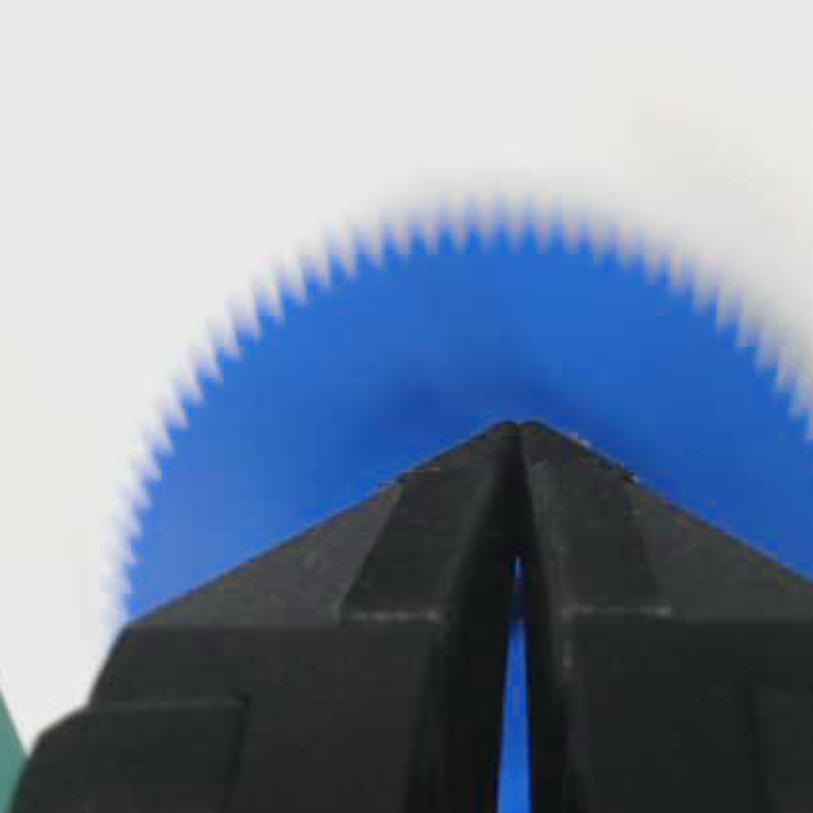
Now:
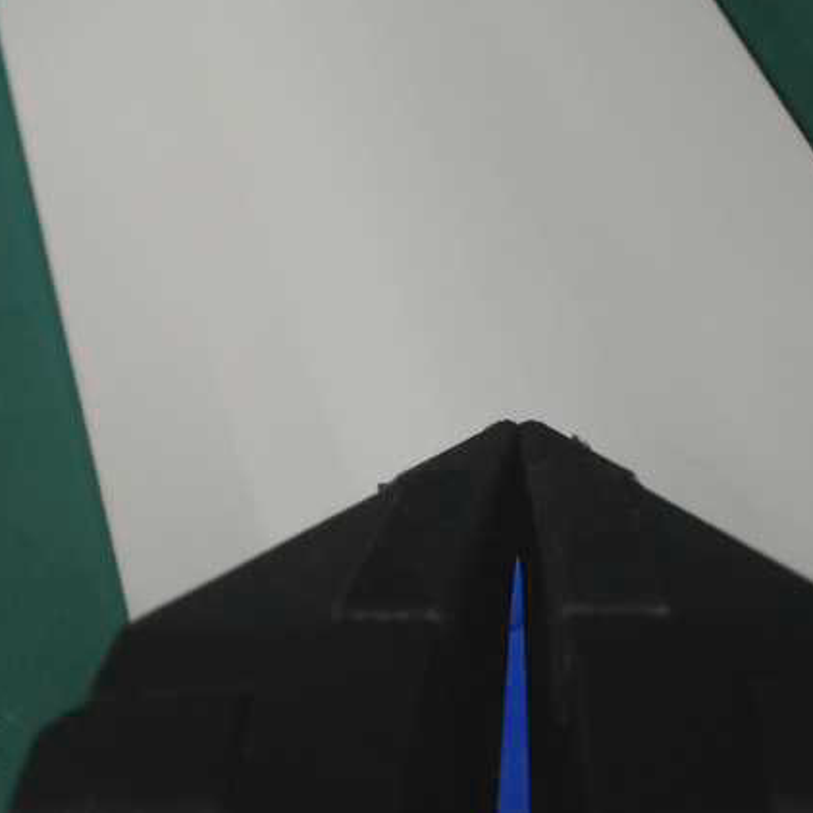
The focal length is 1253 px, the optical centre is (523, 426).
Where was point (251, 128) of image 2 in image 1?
out of view
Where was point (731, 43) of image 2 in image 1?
out of view
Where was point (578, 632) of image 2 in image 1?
on the gripper
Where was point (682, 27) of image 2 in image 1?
out of view
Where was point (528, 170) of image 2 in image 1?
out of view
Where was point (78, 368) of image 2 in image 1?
out of view
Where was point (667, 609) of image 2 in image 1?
on the gripper
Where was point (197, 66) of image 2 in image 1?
out of view
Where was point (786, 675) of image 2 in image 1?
on the gripper
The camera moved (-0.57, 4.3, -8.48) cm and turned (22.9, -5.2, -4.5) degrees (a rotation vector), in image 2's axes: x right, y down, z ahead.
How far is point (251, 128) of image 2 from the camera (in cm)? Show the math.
In image 1: out of view, so can't triangulate
Depth ≈ 39.0 cm
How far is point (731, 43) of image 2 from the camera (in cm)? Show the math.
In image 1: out of view, so can't triangulate
Depth ≈ 40.4 cm
